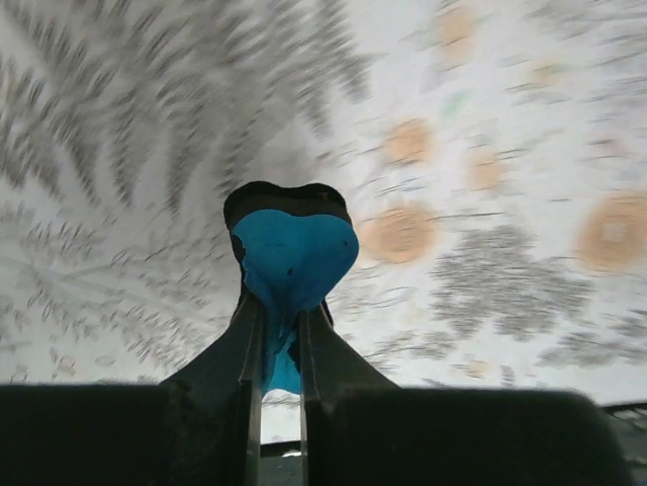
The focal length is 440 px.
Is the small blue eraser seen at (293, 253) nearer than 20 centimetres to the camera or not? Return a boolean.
True

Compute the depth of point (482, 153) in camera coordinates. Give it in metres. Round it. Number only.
0.18

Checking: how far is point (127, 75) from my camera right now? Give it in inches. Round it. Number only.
6

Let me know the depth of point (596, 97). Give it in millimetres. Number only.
180

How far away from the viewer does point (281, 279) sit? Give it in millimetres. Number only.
123

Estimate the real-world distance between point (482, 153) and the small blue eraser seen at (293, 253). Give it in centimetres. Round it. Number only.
10

